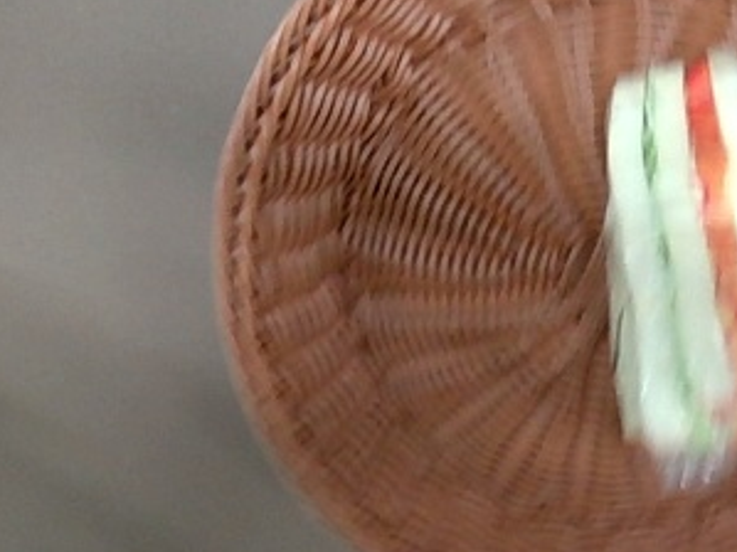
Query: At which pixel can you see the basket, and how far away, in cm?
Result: x=400, y=282, 40.0 centimeters
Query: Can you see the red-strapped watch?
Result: no
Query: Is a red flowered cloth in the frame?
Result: no
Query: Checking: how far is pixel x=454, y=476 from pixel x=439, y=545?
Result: 3.3 centimeters
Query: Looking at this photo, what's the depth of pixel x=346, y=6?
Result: 33.8 centimeters
